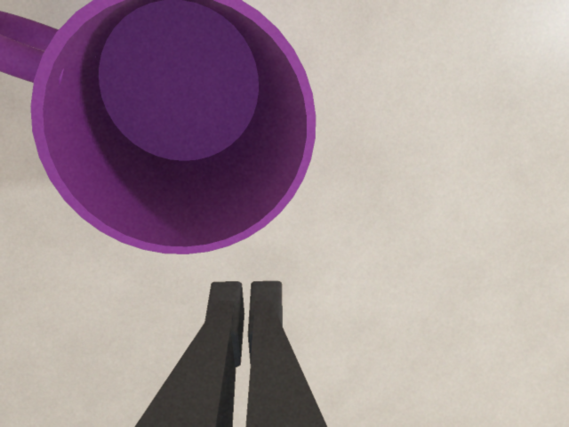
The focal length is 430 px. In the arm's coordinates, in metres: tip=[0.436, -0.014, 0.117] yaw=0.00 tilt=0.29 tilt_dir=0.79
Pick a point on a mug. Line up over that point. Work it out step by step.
Mug: at (166, 117)
Spot straight below the gripper: (217, 171)
Offset right in the picture ≈ -0.024 m
Offset up in the picture ≈ 0.032 m
Picture right, in the arm's axes = (cos(yaw), sin(yaw)) = (cos(0.00), sin(0.00)) = (1.000, 0.000)
Picture up, in the arm's axes = (-sin(yaw), cos(yaw)) = (0.000, 1.000)
Move = offset right × picture right + offset up × picture up = -0.024 × (1.000, 0.000) + 0.032 × (0.000, 1.000) = (-0.024, 0.032) m
Target = tip + move = (0.436, -0.014) + (-0.024, 0.032) = (0.412, 0.018) m
Length of the move = √((-0.024)² + 0.032²) = 0.040 m
Already lined up (within 0.02 m)? 0.040 ≥ 0.02, so no
